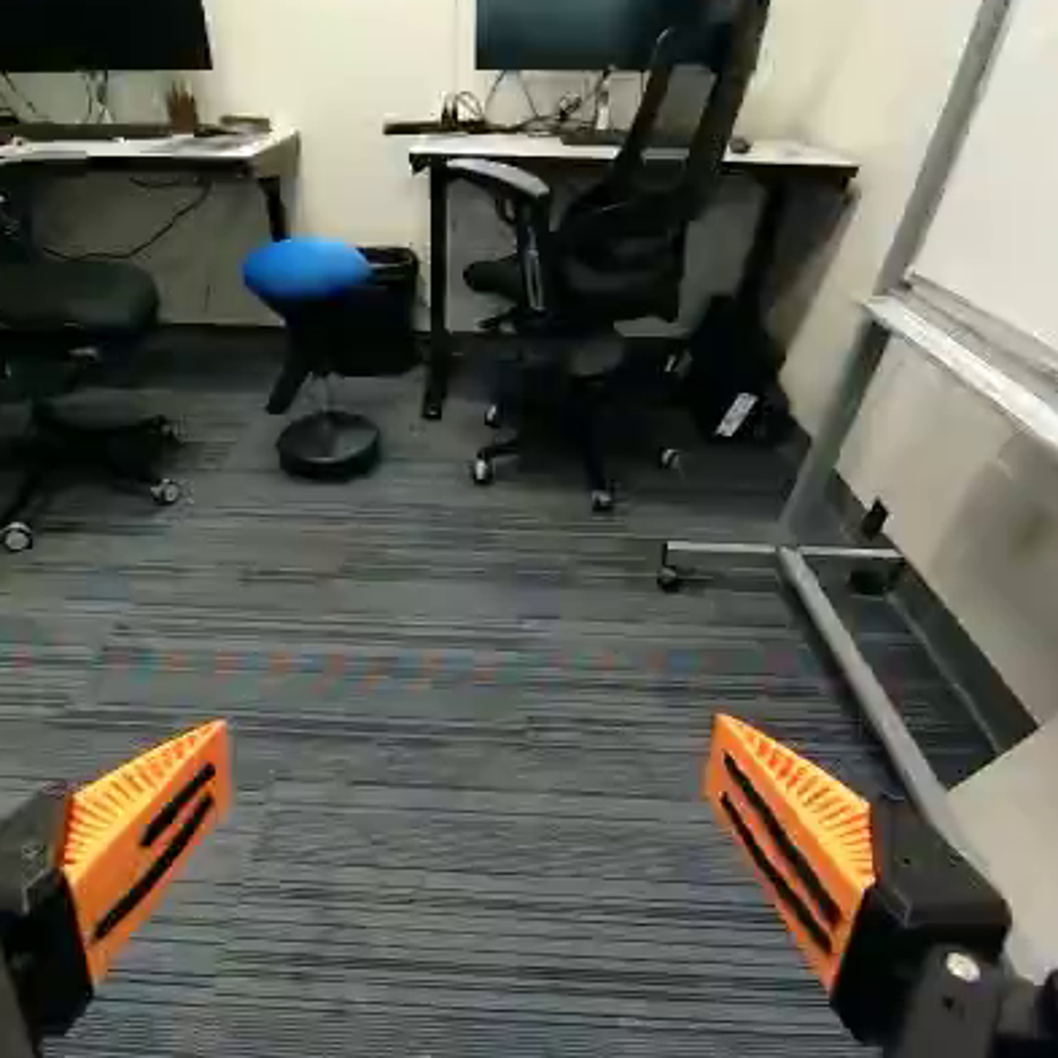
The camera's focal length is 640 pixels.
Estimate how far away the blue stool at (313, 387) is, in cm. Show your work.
Actual span ≈ 61.5 cm
Endpoints: (304, 237), (319, 476)
Span in the image = √((319 - 304)² + (476 - 237)²) = 239 px
Depth = focal length · actual span / span in the image = 640 · 61.5 / 239 = 164.7 cm
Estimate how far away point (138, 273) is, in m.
1.679
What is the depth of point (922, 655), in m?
1.400
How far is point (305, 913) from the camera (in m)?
0.979
